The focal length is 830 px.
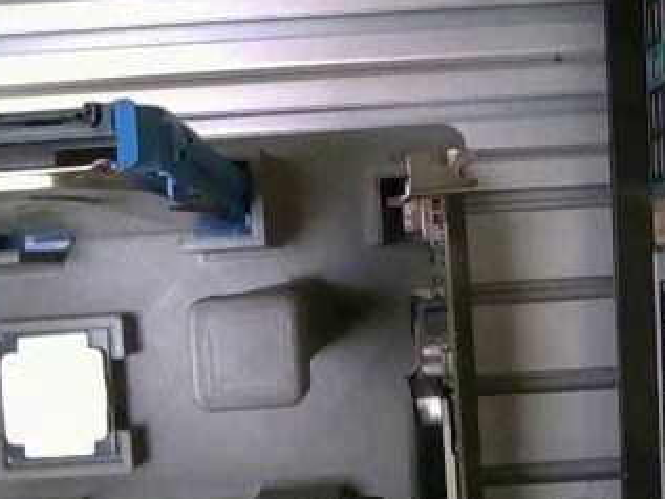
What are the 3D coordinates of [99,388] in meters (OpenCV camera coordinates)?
(-0.095, 0.057, 0.346)

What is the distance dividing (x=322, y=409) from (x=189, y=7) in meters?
0.183

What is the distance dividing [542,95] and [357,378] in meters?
0.145

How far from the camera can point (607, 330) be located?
34.5 centimetres

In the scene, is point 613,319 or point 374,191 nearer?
point 374,191

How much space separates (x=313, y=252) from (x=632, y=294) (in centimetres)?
13.4

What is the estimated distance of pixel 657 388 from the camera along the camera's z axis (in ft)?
1.068

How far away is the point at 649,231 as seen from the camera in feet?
1.076

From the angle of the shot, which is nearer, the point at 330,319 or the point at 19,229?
the point at 19,229

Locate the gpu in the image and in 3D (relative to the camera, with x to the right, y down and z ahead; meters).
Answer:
(441,451), at (0.036, 0.067, 0.270)

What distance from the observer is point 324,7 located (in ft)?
1.182

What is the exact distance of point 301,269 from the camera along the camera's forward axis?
354 mm

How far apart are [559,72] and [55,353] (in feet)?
0.794

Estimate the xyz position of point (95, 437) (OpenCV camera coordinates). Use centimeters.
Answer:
(-9.6, 7.7, 34.6)

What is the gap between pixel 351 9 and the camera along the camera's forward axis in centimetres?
35.9

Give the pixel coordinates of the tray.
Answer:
[160,460]

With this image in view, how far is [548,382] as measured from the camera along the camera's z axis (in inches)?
13.69

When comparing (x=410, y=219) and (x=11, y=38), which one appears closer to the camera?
(x=410, y=219)

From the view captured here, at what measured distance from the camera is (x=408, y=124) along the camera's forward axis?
35.6 cm
